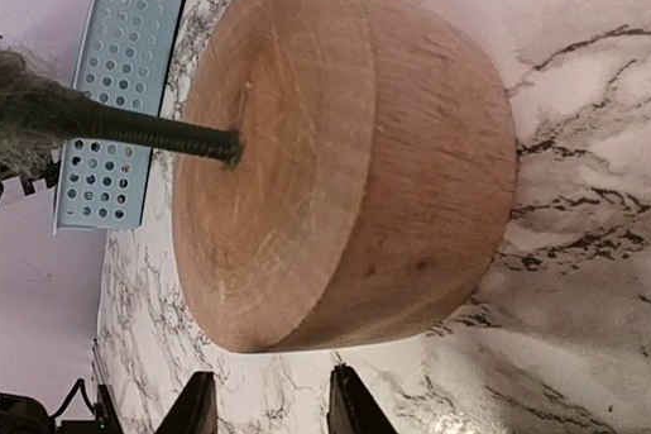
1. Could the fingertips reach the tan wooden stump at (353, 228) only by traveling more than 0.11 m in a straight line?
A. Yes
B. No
B. No
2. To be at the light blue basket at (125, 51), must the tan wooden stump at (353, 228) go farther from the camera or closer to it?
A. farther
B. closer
A. farther
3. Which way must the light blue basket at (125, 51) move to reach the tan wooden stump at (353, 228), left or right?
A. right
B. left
A. right
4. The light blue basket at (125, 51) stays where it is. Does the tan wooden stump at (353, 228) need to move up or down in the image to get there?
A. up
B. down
A. up
